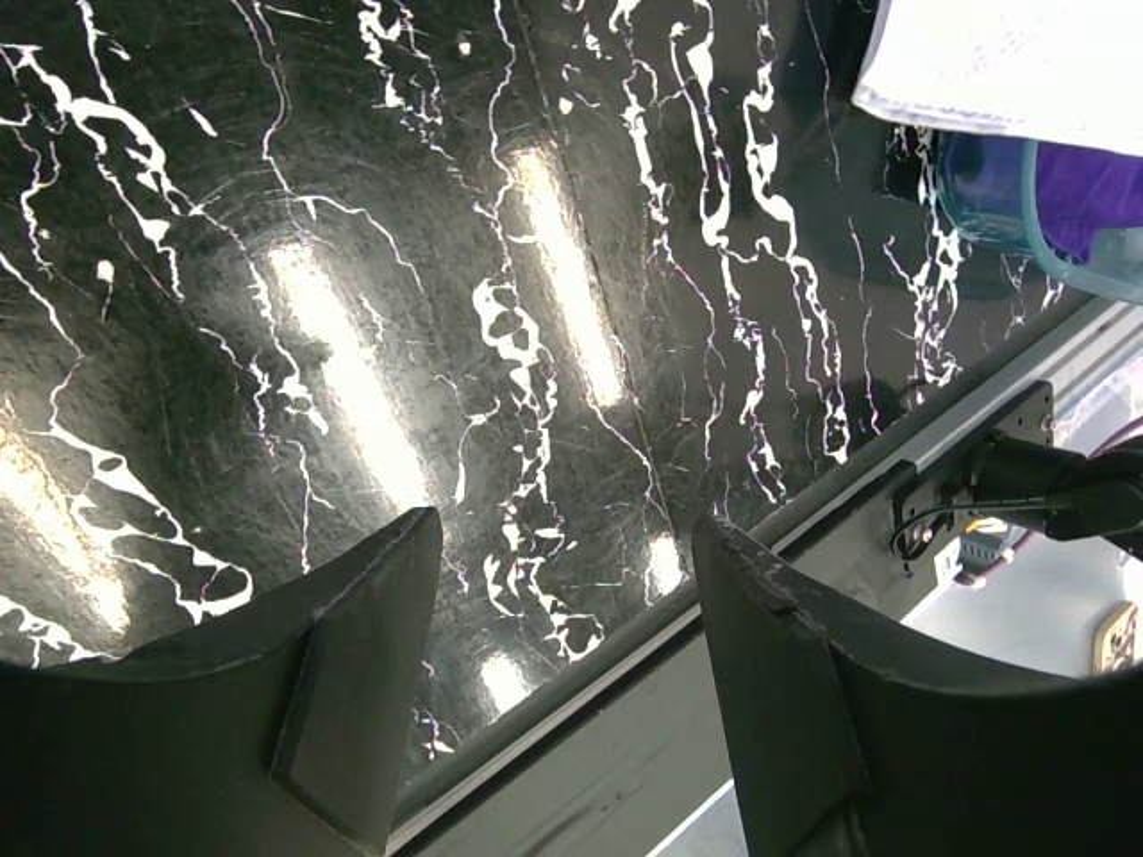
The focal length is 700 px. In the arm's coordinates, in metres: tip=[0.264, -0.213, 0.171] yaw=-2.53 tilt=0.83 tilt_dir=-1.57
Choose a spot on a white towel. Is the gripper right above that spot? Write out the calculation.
White towel: pixel (1045, 70)
Spot straight below the gripper: (358, 408)
Error right in the picture ≈ 0.328 m
Error up in the picture ≈ 0.161 m
Picture right, in the arm's axes = (cos(yaw), sin(yaw)) = (cos(-2.53), sin(-2.53)) = (-0.819, -0.574)
Picture up, in the arm's axes = (-sin(yaw), cos(yaw)) = (0.574, -0.819)
Move = error right · picture right + error up · picture up = 0.328 · (-0.819, -0.574) + 0.161 · (0.574, -0.819) = (-0.176, -0.320) m
Goal = tip + move = (0.264, -0.213) + (-0.176, -0.320) = (0.088, -0.533) m
Length of the move = √((-0.176)² + (-0.320)²) = 0.365 m
Lined up (within 0.02 m)? 0.365 ≥ 0.02, so no
